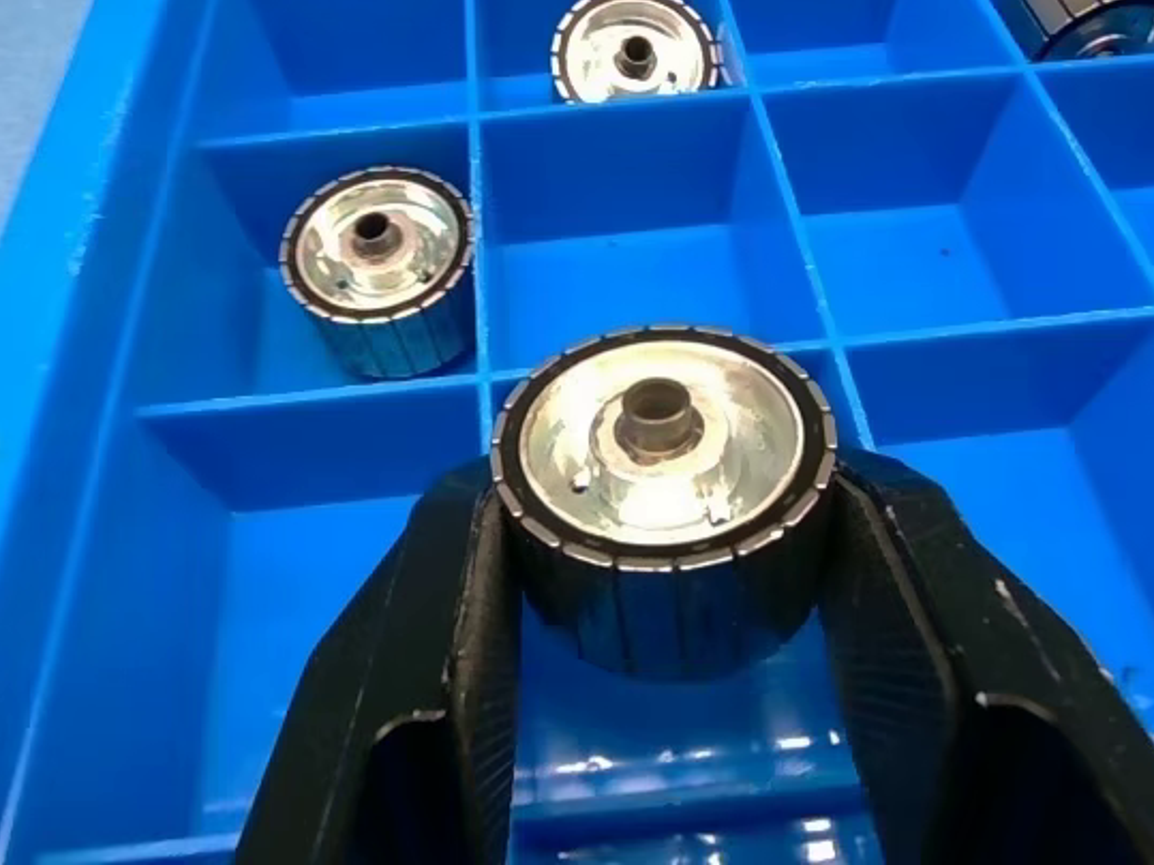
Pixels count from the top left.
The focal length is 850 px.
Measured side to side, is the metal roller at pixel (666,452) larger than 0.05 m? Format: JSON
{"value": false}
